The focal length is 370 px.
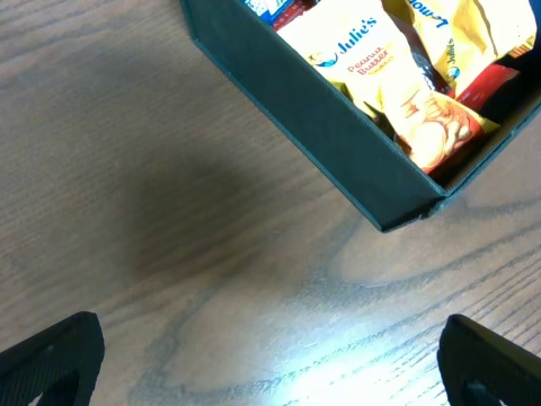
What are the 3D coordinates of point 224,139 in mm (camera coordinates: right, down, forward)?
(-29, -41, 235)

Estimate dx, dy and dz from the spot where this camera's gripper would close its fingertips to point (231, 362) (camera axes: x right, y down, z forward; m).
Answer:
(-0.020, 0.056, 0.111)

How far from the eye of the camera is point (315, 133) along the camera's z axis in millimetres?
201

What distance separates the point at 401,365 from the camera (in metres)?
0.207

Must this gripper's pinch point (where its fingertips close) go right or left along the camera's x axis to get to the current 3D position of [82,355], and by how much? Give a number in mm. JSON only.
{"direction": "left", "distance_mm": 43}

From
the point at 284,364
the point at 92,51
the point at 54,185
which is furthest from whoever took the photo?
the point at 92,51

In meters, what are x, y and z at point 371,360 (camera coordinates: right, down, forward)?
(0.057, 0.090, 0.208)

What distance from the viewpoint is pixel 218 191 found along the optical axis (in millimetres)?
228

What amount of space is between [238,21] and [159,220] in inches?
4.76

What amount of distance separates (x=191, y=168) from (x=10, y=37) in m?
0.161

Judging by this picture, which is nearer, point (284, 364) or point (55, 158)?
point (284, 364)

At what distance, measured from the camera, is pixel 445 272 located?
219mm

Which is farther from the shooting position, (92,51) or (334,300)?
(92,51)

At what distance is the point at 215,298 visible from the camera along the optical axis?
21.4 cm

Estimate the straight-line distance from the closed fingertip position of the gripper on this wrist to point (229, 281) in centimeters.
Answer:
12.4

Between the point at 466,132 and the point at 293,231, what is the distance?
0.107m

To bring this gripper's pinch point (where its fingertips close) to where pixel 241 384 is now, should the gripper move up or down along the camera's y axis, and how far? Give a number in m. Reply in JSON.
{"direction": "down", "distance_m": 0.068}

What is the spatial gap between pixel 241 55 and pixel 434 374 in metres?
0.210

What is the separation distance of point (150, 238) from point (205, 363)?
80 mm

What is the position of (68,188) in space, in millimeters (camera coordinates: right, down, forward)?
(-127, -9, 227)

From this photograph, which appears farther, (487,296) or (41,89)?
(41,89)

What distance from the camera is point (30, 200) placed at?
22.6cm

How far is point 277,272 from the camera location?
0.218m

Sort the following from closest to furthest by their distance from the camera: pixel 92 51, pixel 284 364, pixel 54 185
pixel 284 364 < pixel 54 185 < pixel 92 51

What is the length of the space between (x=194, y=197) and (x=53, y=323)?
109mm

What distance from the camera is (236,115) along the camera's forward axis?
239mm

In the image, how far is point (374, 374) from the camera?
0.206m
